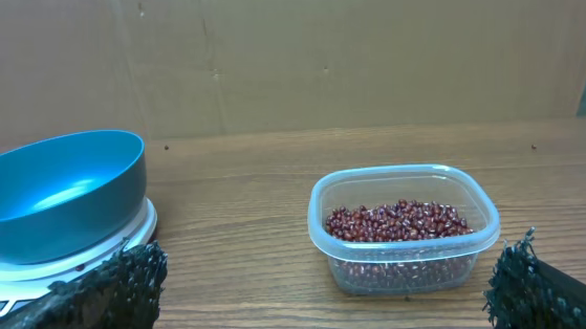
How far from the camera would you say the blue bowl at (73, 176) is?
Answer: Its depth is about 0.400 m.
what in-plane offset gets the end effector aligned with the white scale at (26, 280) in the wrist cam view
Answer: Shift it 0.272 m left and 0.167 m down.
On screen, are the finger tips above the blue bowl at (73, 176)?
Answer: No.
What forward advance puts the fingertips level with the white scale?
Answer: Close to 0.146 m.
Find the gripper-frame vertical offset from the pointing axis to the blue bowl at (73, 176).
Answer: Move 0.136 m down.
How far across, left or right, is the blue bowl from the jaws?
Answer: From here, 0.308 m left.
